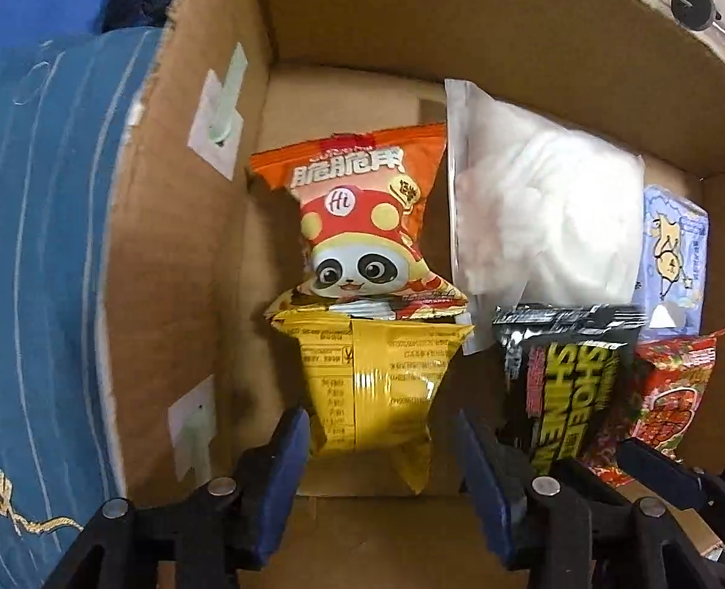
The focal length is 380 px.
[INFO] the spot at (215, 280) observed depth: 0.15 m
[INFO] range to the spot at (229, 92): 0.13 m
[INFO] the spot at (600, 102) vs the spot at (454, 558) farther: The spot at (600, 102)
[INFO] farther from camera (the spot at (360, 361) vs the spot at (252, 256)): The spot at (252, 256)
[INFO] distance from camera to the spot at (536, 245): 0.14 m
